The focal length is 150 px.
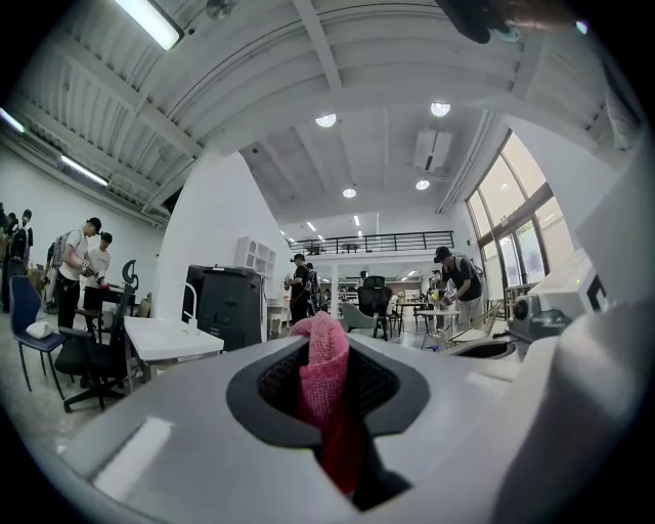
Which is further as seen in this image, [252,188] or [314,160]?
[314,160]

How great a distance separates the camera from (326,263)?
21.394 ft

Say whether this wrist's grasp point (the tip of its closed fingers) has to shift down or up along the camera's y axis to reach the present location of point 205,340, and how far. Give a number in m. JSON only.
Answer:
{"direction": "down", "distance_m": 0.433}

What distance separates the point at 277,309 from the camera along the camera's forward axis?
3.149 m

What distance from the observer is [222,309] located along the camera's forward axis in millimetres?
1210

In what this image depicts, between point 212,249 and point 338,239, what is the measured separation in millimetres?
5656

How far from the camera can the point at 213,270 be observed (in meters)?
1.267

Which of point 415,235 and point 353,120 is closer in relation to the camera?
point 353,120

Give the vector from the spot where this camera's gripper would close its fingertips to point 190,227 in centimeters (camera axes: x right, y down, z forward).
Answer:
(-125.9, -34.2, 109.7)

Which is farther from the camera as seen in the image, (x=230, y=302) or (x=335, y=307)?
(x=335, y=307)

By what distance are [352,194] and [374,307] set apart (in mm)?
4940

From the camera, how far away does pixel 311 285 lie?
2.784m

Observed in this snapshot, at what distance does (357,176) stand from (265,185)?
425.4 cm

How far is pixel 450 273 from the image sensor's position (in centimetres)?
167.4

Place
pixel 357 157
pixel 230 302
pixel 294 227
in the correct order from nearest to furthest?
pixel 230 302 < pixel 357 157 < pixel 294 227

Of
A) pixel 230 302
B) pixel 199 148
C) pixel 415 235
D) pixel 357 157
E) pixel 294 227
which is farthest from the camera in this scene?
pixel 294 227

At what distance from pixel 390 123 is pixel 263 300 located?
5777 millimetres

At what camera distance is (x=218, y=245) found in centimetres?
225.8

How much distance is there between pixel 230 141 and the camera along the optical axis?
1.318 m

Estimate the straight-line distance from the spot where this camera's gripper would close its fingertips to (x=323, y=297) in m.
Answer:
6.859

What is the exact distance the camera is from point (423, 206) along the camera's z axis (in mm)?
5807

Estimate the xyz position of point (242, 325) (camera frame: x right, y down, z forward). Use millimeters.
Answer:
(-701, 607, 1214)

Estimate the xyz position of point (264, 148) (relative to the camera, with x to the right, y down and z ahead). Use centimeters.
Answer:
(-207.8, -400.7, 478.5)

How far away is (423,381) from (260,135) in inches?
75.94

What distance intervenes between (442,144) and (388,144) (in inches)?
70.64

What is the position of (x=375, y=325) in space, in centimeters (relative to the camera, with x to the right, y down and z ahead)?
(55.1, 70.1, 145.2)

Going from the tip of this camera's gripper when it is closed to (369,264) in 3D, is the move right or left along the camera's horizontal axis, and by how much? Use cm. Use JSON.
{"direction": "right", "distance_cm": 199.4}
